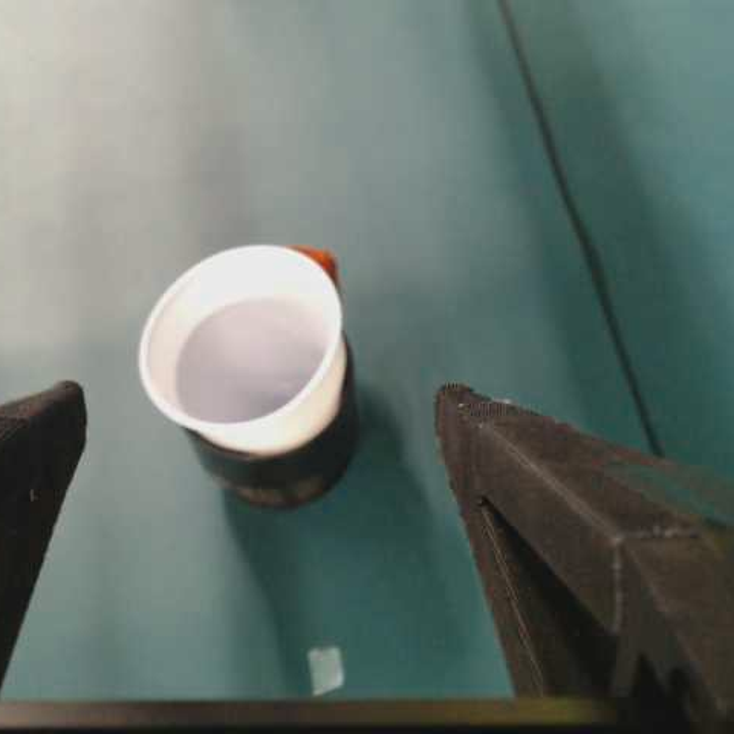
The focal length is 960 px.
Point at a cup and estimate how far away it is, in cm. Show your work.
Pixel: (245, 360)
Edges: (190, 271), (335, 464)
Size in the image = √((335 − 190)² + (464 − 271)²) = 241 px
True size ≈ 9.6 cm
Depth = focal length × true size / size in the image = 960 × 9.6 / 241 = 38.2 cm
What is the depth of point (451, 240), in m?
0.466
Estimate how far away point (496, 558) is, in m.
0.106
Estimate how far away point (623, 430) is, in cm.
41.1
